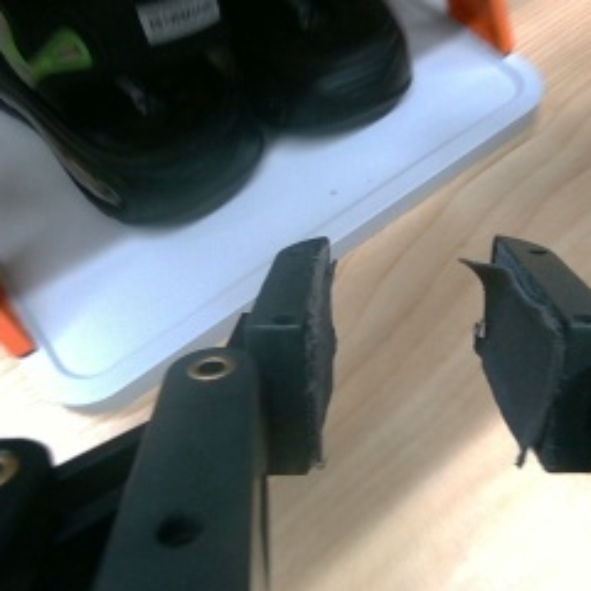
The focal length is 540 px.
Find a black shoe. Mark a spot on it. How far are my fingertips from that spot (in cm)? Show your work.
Where the fingertips would meet: pixel (398, 272), depth ~ 10.8 cm
Black shoe: pixel (321, 55), depth ~ 20.9 cm
Ahead = object depth - fingertip depth = 20.9 - 10.8 = 10.1 cm
Right of the fingertips ~ -2.6 cm
Down from the fingertips ~ -9.0 cm
Distance = sqrt(ahead**2 + right**2 + down**2) = sqrt(10.1**2 + (-2.6)**2 + (-9.0)**2) = 13.8 cm
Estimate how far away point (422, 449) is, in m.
0.181
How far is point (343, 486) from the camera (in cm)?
17.5
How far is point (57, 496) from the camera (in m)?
0.063
